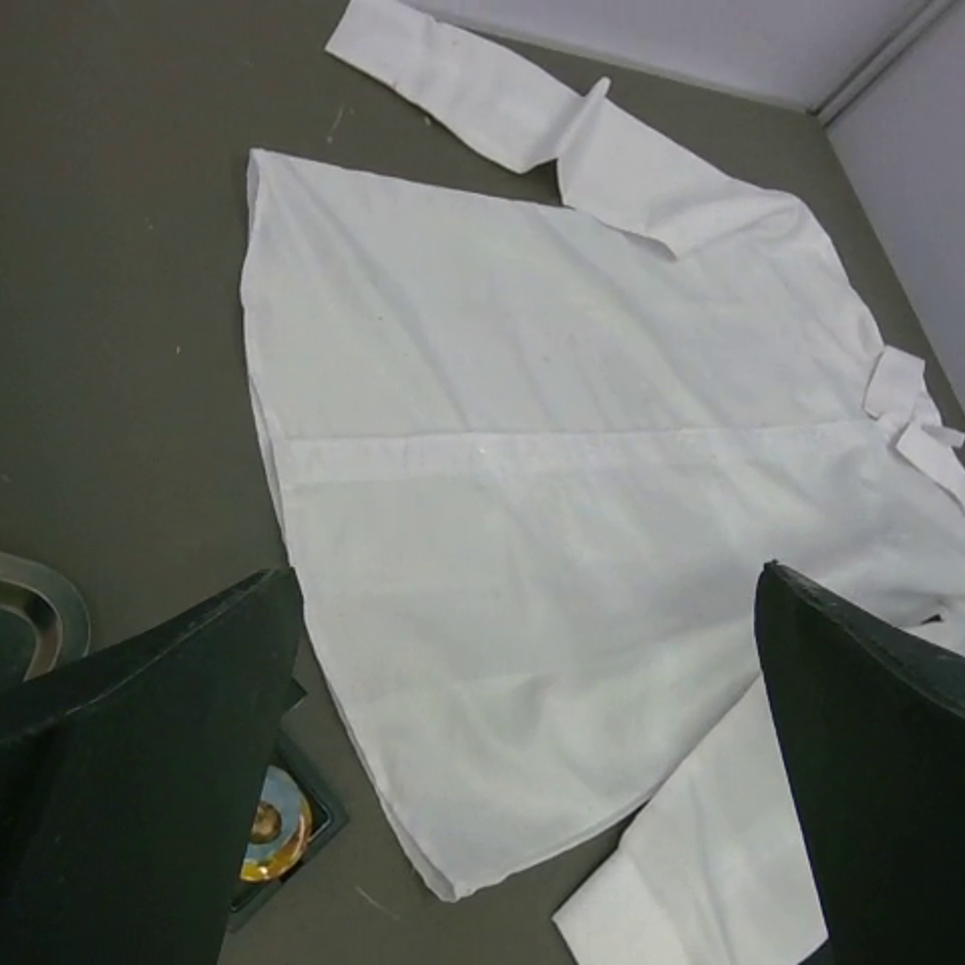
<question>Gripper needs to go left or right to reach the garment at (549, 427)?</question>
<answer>The answer is right.</answer>
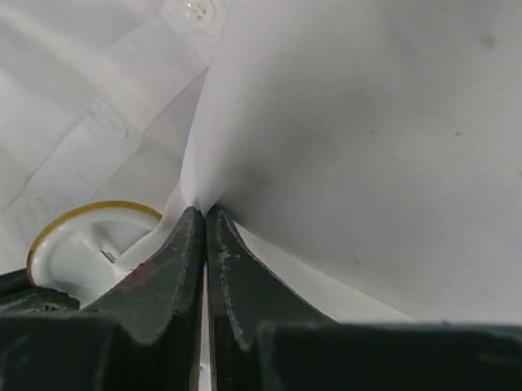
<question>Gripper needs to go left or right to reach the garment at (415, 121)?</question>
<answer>The answer is right.</answer>
